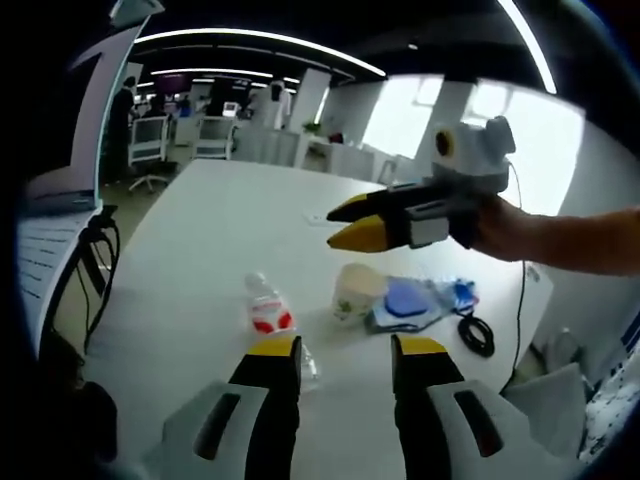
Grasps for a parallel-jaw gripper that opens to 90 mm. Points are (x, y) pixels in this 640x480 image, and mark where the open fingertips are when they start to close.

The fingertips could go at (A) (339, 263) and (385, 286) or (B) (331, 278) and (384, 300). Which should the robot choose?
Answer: B

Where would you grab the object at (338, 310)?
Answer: [[330, 280], [384, 306]]

